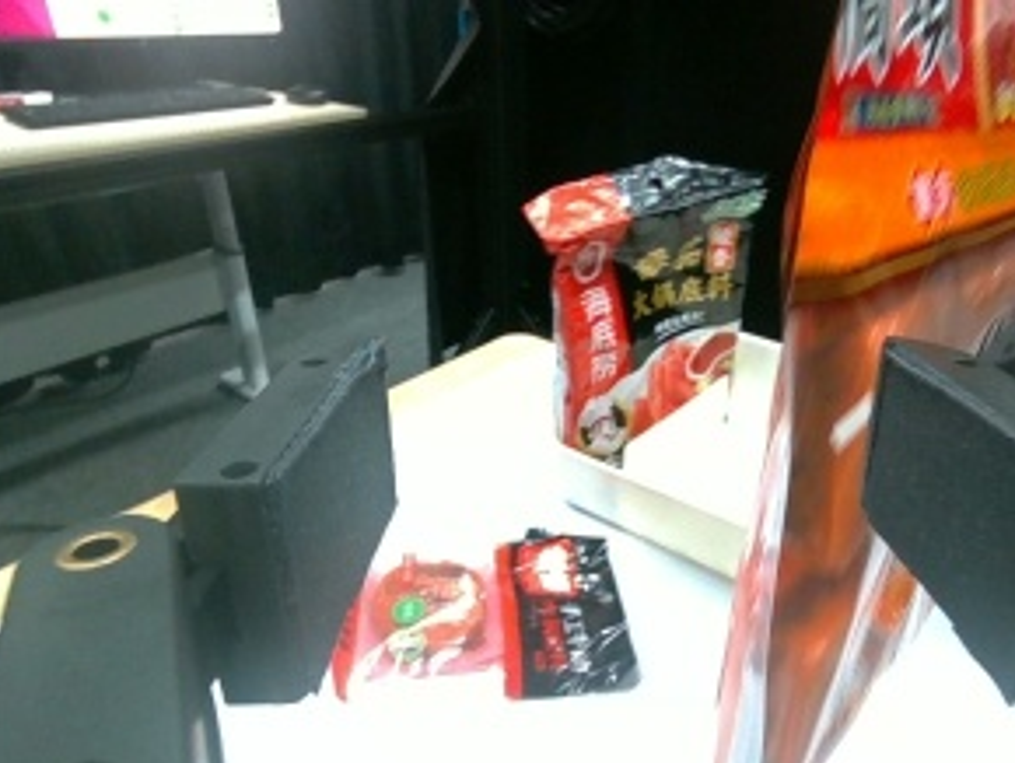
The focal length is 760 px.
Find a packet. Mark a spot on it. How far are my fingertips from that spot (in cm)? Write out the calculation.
Where the fingertips would meet: pixel (618, 388), depth ≈ 10.8 cm
Packet: pixel (642, 229), depth ≈ 42.6 cm
Ahead = object depth - fingertip depth = 42.6 - 10.8 = 31.8 cm
Right of the fingertips ≈ 2.8 cm
Down from the fingertips ≈ -10.3 cm
Distance = √(ahead² + right² + down²) = √(31.8² + 2.8² + (-10.3)²) = 33.5 cm
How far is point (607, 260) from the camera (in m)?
0.436
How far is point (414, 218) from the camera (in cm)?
274.9
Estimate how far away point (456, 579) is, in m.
0.414
